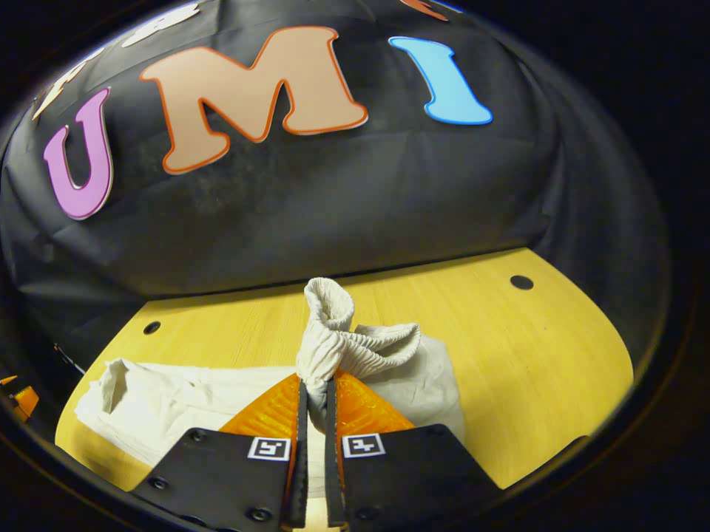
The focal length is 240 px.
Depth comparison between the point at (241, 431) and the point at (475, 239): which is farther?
Farther: the point at (475, 239)
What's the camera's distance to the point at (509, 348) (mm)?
Somewhere near 399 millimeters.
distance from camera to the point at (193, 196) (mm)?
I'd estimate 404 millimeters.
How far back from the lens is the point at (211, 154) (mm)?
The camera is 368 millimeters from the point at (211, 154).
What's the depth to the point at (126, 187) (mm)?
About 325 millimeters.
